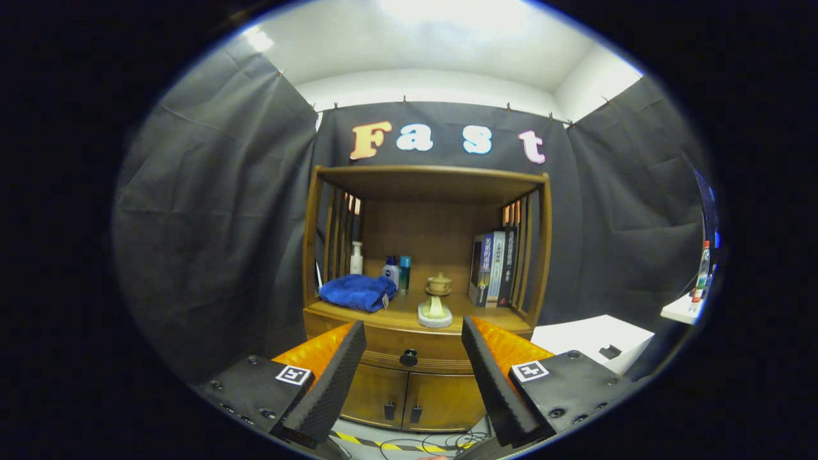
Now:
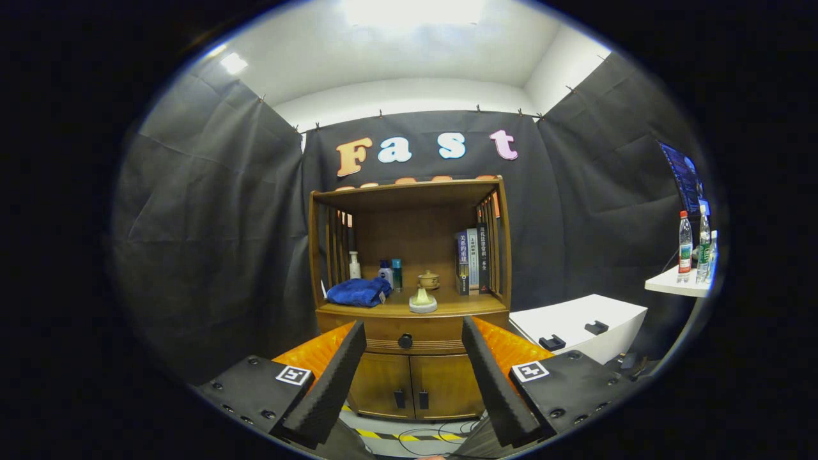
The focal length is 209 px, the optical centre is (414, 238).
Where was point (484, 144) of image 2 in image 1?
[512, 143]
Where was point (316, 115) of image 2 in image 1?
[336, 96]
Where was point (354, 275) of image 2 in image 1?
[355, 269]
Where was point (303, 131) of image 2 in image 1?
[320, 110]
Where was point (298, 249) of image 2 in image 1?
[297, 232]
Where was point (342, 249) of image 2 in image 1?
[344, 238]
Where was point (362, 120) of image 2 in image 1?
[384, 104]
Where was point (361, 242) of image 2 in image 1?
[367, 232]
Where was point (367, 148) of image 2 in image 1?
[385, 132]
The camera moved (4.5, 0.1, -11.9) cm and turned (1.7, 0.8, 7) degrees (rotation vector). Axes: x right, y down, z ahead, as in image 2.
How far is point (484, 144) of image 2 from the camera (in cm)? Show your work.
In image 1: (512, 143)
Lens distortion: too large to triangulate
Depth by eye ~ 136.7 cm
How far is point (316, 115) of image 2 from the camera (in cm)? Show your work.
In image 1: (336, 96)
Lens distortion: too large to triangulate
Depth by eye ~ 169.4 cm
